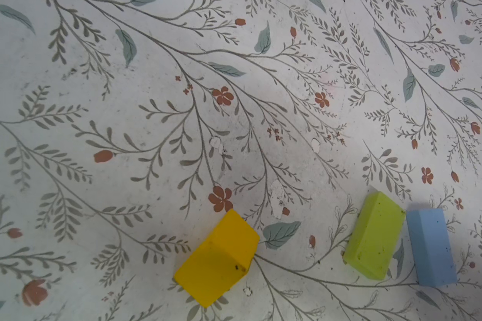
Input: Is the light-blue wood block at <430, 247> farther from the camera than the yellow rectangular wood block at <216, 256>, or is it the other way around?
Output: light-blue wood block
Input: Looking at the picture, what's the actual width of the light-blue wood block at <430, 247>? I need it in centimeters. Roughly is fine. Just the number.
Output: 3
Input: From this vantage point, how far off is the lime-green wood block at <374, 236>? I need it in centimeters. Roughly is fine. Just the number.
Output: 20
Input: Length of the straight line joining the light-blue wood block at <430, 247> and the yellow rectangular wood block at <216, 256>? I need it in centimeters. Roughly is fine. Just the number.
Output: 19
